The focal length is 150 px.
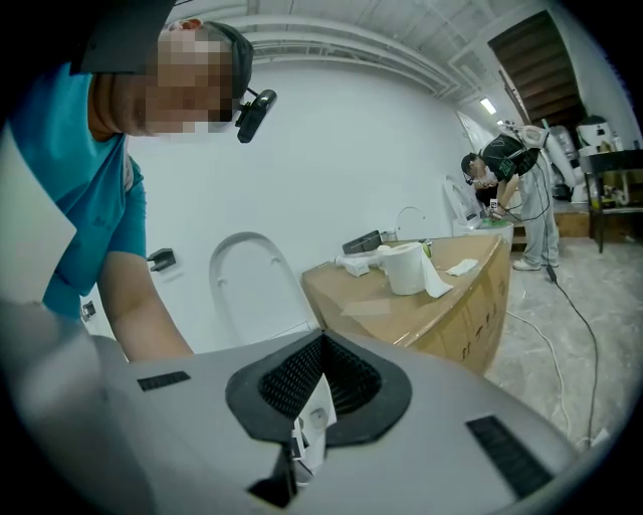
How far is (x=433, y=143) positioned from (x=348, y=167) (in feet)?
4.845

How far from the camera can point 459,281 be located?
275mm

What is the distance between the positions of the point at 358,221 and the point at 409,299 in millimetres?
850

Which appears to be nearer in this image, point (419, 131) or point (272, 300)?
point (272, 300)

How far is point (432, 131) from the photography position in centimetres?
140.9

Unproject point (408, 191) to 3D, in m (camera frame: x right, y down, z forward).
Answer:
(0.796, -0.592, 1.228)

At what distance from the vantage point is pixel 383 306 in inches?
12.45

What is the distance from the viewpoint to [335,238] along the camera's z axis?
1.024 m

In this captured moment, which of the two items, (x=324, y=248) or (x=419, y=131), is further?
(x=419, y=131)

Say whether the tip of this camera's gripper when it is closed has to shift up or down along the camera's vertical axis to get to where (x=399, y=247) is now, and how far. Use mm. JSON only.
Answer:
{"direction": "up", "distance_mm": 73}

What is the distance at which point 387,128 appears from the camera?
116.3 centimetres

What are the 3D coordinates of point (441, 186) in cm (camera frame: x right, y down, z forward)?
(138.8, -80.3, 140.2)

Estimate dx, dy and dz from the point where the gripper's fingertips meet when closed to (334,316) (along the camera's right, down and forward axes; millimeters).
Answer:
(43, 134, 337)

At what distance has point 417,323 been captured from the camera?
220 mm

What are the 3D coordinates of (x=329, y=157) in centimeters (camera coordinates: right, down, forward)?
(4.9, -71.9, 99.4)

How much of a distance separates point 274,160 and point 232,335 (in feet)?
3.431

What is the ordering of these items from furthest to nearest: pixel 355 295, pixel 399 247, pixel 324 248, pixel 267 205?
pixel 324 248, pixel 267 205, pixel 355 295, pixel 399 247

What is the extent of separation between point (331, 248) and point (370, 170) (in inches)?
28.64

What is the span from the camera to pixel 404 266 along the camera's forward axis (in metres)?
0.313

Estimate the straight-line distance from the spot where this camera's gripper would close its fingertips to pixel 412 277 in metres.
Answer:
0.292

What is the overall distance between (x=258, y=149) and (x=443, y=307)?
120.7 cm

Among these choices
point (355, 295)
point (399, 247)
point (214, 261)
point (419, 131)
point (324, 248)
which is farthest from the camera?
point (419, 131)

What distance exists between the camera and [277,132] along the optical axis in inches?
34.51

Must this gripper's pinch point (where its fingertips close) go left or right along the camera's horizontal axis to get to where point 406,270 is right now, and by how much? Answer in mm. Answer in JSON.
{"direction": "right", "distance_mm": 195}

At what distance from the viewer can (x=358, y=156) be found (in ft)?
3.499

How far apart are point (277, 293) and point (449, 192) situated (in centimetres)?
194.1

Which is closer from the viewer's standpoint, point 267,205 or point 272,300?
point 272,300
